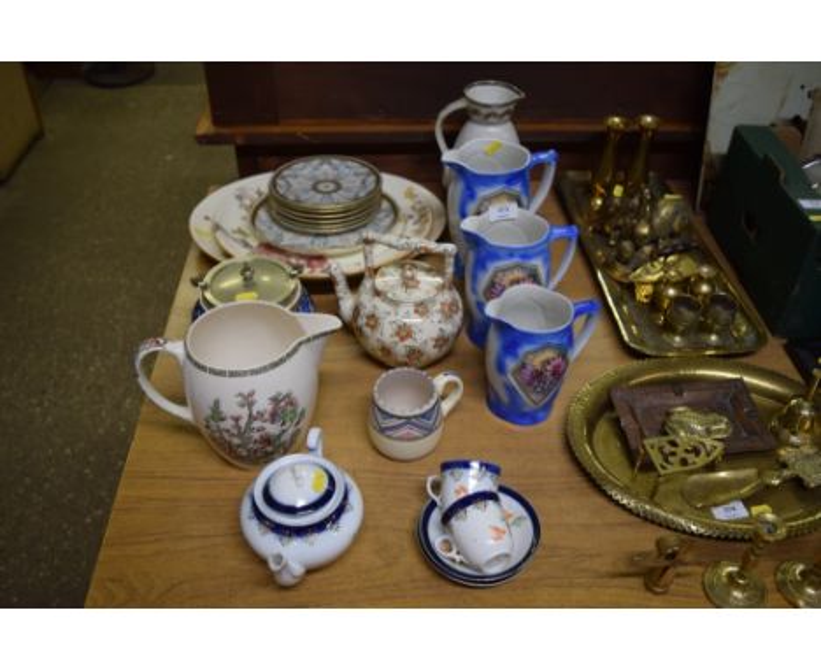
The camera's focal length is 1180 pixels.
- What's the difference between how far the brass tray at (641, 313) is and how far the blue glazed jug at (532, 349) is from the camera?
- around 0.22 metres
- How much further from the camera does the white plate at (241, 237) appear to be than the floral decorated jug at (246, 377)?
- around 0.38 metres
- how far away is the floral teapot at (300, 513) from the camera in this shot
- around 1.22 metres
- Does the surface at (27, 467) fall at a range of less than 0.9 metres from the camera? Reply YES or NO.
- NO
